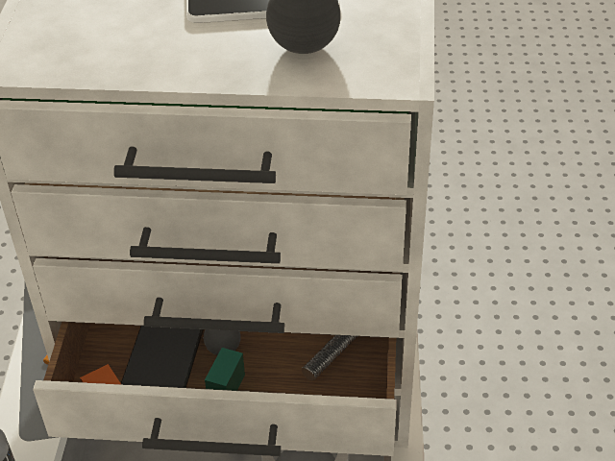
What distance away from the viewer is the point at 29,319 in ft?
4.808

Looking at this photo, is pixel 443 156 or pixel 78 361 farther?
pixel 443 156

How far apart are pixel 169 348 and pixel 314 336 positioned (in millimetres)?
170

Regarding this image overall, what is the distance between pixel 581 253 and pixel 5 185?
5.900 ft

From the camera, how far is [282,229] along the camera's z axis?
1.045m

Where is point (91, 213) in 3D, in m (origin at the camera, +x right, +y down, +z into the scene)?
(-0.208, -0.016, 1.051)

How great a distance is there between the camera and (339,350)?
4.079ft

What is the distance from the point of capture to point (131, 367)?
124.4cm

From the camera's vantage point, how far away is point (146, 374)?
1.237 metres

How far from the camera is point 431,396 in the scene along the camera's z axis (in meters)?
2.296

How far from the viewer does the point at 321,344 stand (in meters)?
1.272

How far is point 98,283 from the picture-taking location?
112.4 centimetres

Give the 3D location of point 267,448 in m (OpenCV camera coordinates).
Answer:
(-0.041, 0.223, 1.117)

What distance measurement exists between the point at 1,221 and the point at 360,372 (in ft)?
5.523

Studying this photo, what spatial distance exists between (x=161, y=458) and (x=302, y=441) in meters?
0.216

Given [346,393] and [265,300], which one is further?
[346,393]

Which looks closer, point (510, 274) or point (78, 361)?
point (78, 361)
